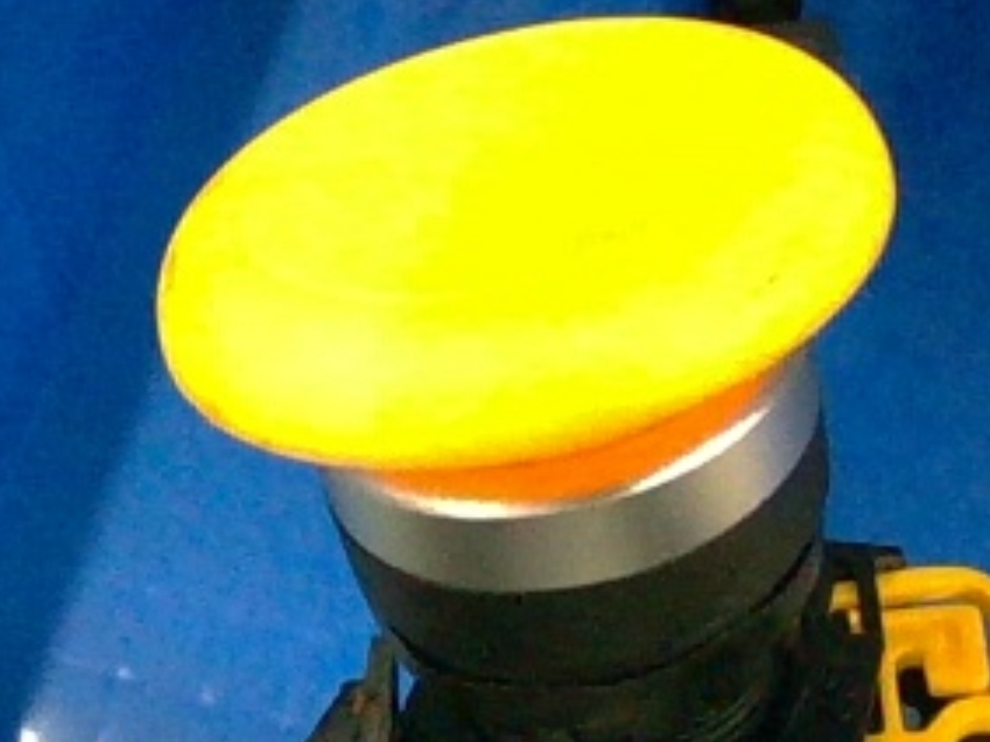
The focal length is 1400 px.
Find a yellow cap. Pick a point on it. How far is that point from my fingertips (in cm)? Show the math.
Where the fingertips would meet: pixel (646, 715), depth ~ 10.0 cm
Yellow cap: pixel (529, 243), depth ~ 7.0 cm
Forward = object depth - fingertip depth = 7.0 - 10.0 = -3.0 cm
Right of the fingertips ~ -0.8 cm
Down from the fingertips ~ -3.0 cm
Distance = sqrt(forward**2 + right**2 + down**2) = sqrt((-3.0)**2 + (-0.8)**2 + (-3.0)**2) = 4.3 cm
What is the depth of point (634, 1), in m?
0.454
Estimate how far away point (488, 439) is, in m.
0.064
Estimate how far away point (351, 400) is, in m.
0.066
